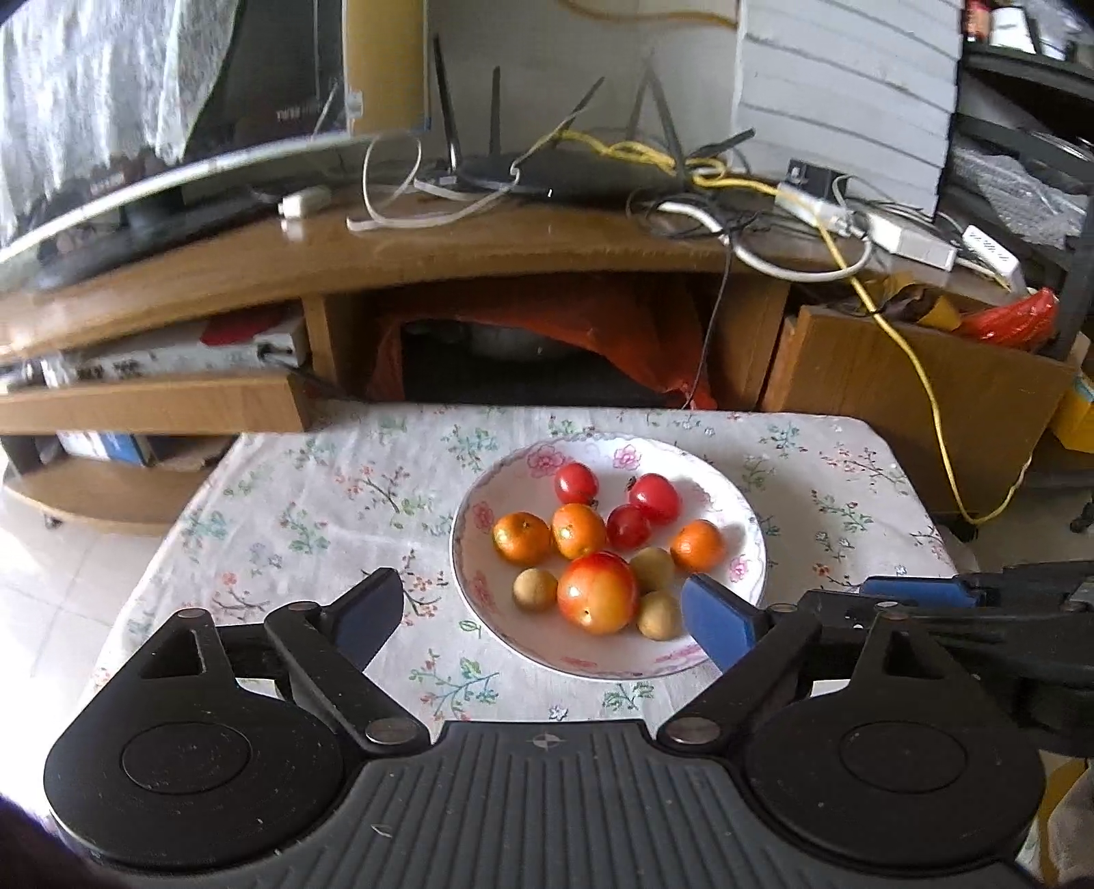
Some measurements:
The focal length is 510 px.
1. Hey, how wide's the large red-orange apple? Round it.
It's about 4 cm across.
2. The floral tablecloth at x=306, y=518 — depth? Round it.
Around 33 cm.
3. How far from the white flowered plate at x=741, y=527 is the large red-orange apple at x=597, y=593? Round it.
approx 11 cm
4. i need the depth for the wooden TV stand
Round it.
I'd say 35 cm.
